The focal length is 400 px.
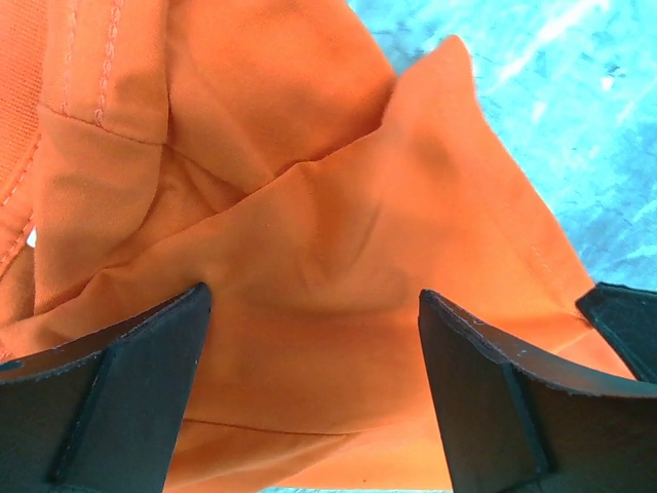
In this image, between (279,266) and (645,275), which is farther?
(645,275)

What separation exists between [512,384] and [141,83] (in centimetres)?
11.7

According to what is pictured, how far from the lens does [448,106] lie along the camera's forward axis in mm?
147

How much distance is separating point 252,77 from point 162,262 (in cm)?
6.5

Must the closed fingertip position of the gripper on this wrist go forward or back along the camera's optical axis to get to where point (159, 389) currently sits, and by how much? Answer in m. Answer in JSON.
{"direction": "back", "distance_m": 0.040}

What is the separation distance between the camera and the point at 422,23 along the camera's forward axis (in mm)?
150

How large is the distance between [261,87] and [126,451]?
0.346ft

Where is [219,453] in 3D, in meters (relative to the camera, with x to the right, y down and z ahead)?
(-0.043, 0.081, 0.157)

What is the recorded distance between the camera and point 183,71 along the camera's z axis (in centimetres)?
11.6

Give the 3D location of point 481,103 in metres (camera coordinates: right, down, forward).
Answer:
(0.068, -0.064, 0.175)

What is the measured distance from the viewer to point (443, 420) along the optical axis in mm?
115

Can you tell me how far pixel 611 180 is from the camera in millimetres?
232

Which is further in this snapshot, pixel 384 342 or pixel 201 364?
pixel 384 342

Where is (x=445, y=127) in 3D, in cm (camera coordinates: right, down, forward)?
(4.4, -4.5, 14.8)

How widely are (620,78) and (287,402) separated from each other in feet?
0.747

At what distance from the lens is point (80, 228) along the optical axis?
0.116 m

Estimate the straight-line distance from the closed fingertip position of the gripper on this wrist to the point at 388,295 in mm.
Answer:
35

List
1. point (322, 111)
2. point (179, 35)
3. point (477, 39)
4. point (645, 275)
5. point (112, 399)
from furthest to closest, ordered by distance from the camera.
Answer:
1. point (645, 275)
2. point (477, 39)
3. point (322, 111)
4. point (179, 35)
5. point (112, 399)

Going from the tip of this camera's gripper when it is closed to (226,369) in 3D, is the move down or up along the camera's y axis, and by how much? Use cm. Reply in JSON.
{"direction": "down", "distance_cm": 2.9}

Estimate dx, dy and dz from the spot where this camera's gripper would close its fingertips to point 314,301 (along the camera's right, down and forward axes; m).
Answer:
(0.001, 0.002, 0.004)

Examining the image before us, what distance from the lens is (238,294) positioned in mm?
146

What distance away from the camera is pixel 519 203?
0.170 m

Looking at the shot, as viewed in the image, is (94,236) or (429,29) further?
(429,29)

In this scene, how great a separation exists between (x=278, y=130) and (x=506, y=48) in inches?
4.34

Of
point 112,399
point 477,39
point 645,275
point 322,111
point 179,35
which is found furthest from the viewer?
point 645,275

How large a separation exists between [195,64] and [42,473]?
10.5 centimetres

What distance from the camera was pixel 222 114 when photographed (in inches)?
4.79
